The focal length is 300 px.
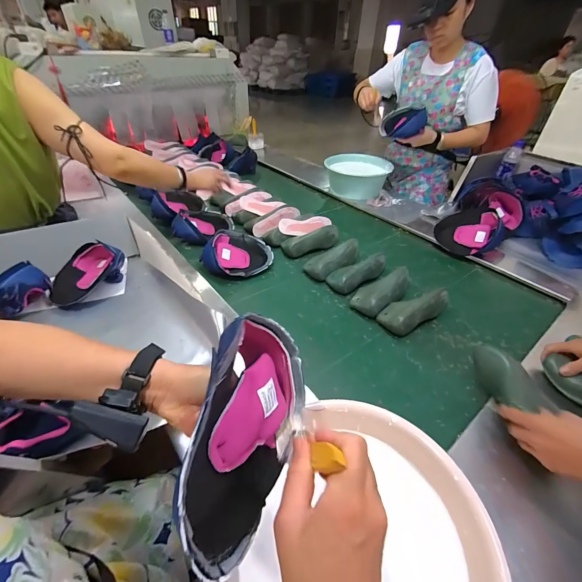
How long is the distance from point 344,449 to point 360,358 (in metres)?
0.50

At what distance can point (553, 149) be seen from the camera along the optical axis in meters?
1.37

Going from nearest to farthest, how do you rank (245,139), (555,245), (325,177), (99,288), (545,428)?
(545,428), (99,288), (555,245), (325,177), (245,139)

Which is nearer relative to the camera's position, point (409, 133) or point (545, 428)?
point (545, 428)

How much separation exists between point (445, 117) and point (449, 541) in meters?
1.53

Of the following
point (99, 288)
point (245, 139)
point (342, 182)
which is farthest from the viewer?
point (245, 139)

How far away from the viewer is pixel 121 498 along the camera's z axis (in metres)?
0.46

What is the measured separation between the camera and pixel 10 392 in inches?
12.35

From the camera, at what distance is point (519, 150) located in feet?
4.65

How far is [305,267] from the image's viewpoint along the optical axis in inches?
38.79

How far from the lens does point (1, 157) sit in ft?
2.50

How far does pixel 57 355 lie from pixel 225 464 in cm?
20.9

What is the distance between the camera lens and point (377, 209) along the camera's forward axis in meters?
1.35

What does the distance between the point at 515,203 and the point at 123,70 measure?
77.58 inches

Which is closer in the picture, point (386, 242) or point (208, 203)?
point (386, 242)

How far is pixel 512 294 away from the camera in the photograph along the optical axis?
3.026ft

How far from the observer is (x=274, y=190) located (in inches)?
61.66

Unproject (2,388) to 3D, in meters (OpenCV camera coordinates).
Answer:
(-0.294, 0.100, 0.310)

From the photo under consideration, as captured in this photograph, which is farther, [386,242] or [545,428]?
[386,242]

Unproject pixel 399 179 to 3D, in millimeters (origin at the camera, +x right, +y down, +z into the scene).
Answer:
(551, -566, 1545)

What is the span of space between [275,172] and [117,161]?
1019 millimetres

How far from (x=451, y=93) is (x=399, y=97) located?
0.26 meters

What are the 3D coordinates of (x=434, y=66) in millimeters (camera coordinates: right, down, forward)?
(630, -985, 1337)
